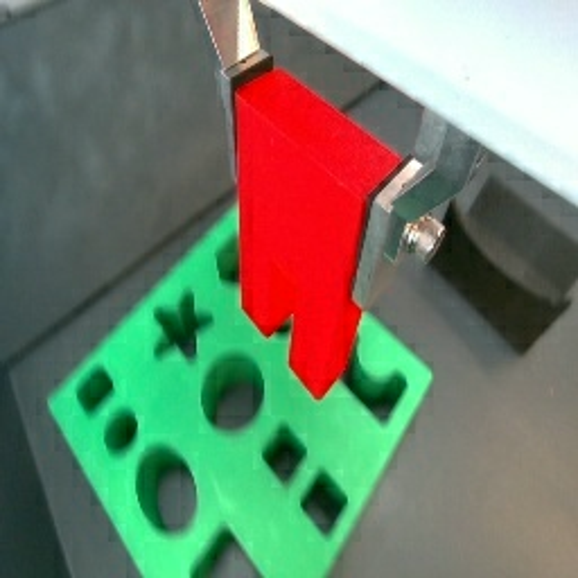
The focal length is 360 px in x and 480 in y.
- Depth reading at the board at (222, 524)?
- 251 mm.
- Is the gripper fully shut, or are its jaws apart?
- Its jaws are apart, closed onto the sides of an object they are holding.
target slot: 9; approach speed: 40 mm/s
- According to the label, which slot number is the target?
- Slot 9
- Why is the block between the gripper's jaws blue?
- The block between the jaws is actually red, not blue.
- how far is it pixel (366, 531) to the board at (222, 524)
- 121 mm.
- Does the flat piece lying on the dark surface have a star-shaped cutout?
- Yes, it does.
